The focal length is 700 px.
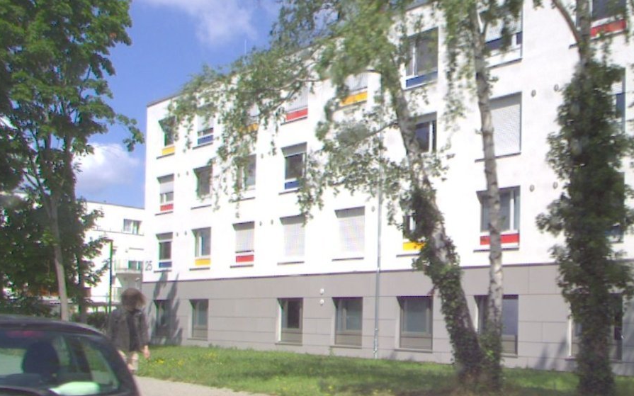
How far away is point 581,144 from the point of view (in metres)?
9.36

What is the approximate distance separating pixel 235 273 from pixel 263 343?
3.71 meters

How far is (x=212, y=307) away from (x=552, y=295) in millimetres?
17941

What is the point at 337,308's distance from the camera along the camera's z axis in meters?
26.8

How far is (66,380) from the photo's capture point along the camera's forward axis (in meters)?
4.65

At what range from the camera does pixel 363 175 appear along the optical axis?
13.7 meters

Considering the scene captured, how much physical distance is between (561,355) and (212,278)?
18.6 meters

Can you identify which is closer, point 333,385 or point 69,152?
point 333,385

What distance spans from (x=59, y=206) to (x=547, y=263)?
54.6 feet

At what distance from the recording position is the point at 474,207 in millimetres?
22115

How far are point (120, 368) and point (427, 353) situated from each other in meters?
19.0

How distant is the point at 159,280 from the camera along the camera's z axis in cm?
3677

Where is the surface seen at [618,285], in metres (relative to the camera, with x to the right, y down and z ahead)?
(4.08, 1.10, 8.92)

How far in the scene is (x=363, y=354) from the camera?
25076mm

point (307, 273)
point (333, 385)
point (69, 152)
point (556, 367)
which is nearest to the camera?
point (333, 385)

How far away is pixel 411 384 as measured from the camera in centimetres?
1324

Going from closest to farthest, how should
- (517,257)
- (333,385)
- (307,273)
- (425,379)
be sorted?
(333,385), (425,379), (517,257), (307,273)

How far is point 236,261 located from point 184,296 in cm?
424

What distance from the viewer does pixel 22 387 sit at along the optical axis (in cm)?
450

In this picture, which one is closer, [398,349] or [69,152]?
[398,349]

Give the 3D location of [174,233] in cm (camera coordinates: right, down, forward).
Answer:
(-693, 178, 3644)

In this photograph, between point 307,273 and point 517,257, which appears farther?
point 307,273

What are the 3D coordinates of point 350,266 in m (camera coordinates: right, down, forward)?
(1.28, 2.44, 26.23)
